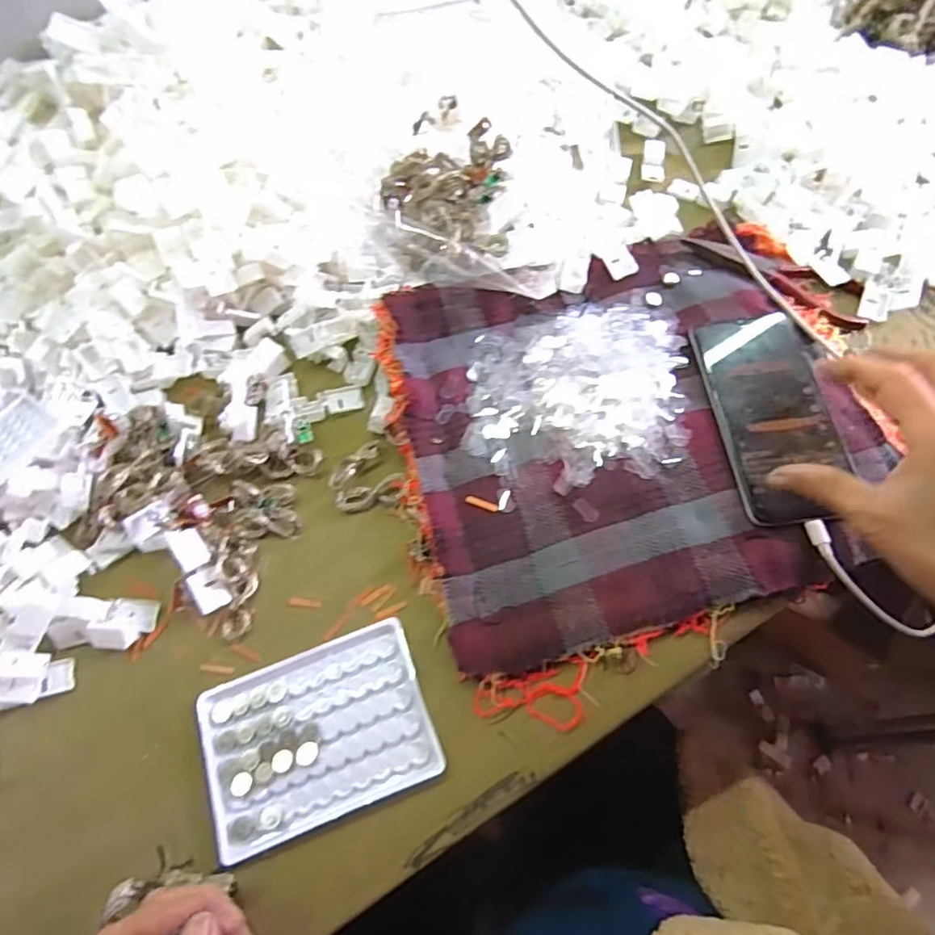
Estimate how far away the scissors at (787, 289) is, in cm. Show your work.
Edges: (700, 237), (861, 329)
Physical size across the view ≈ 14.7 cm
Apparent size = √((861 - 700)² + (329 - 237)²) = 185 px
Focal length ≈ 590 px
Distance from the camera = focal length · physical size / apparent size = 590 · 14.7 / 185 = 46.9 cm
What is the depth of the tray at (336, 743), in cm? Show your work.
Edges: (207, 786), (424, 699)
Physical size across the view ≈ 13.9 cm
Apparent size = √((424 - 207)² + (786 - 699)²) = 234 px
Distance from the camera = focal length · physical size / apparent size = 590 · 13.9 / 234 = 35.0 cm
